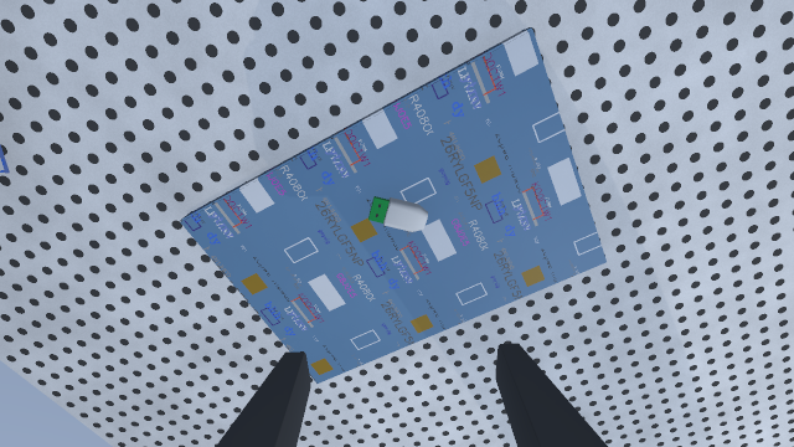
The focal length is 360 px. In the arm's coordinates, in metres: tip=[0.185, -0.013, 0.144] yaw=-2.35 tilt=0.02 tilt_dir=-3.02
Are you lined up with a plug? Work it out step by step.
Plug: pixel (398, 214)
Going straight down, the gripper lands at: (394, 212)
Error right in the picture ≈ 0.003 m
Error up in the picture ≈ 0.000 m
Picture right, in the arm's axes = (cos(yaw), sin(yaw)) = (cos(-2.35), sin(-2.35)) = (-0.703, -0.711)
Picture up, in the arm's axes = (-sin(yaw), cos(yaw)) = (0.711, -0.703)
Move = error right · picture right + error up · picture up = 0.003 · (-0.703, -0.711) + 0.000 · (0.711, -0.703) = (-0.002, -0.002) m
Goal = tip + move = (0.185, -0.013) + (-0.002, -0.002) = (0.183, -0.015) m
Length of the move = √((-0.002)² + (-0.002)²) = 0.003 m
Lined up (within 0.02 m)? 0.003 < 0.02, so yes
